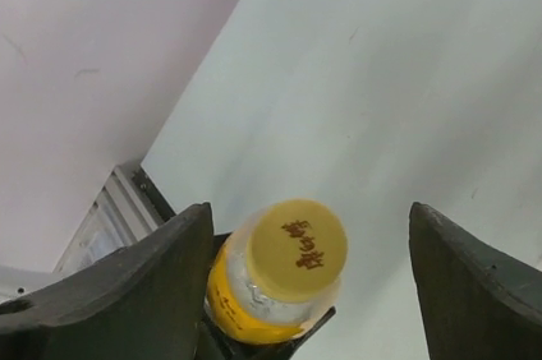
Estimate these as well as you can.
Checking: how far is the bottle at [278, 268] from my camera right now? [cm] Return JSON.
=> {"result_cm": 14.9}
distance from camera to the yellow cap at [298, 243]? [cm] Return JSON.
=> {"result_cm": 15.1}
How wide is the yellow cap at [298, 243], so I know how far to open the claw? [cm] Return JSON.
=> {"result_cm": 3.0}
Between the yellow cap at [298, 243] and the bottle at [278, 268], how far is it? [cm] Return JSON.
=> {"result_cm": 1.0}
